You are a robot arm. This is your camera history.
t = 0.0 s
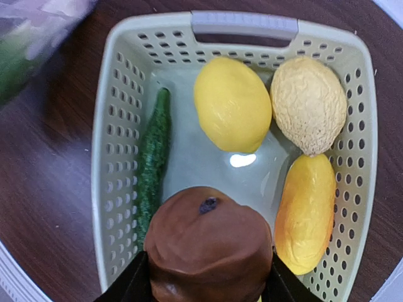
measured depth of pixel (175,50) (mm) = 175
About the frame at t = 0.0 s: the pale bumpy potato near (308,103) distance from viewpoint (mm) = 143
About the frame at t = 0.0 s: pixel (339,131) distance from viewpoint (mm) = 151
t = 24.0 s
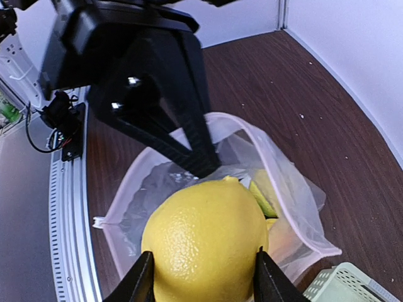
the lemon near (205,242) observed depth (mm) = 75
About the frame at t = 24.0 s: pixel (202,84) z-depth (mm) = 112
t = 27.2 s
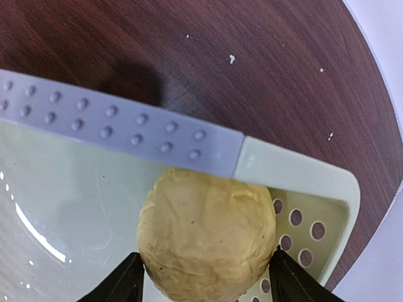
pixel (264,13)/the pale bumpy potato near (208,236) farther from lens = pixel (264,13)
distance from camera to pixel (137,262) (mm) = 84
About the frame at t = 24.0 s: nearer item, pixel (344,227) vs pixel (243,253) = pixel (243,253)
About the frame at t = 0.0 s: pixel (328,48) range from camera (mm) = 139
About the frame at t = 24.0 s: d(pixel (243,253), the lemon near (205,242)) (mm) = 17
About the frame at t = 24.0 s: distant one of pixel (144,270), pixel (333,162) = pixel (333,162)
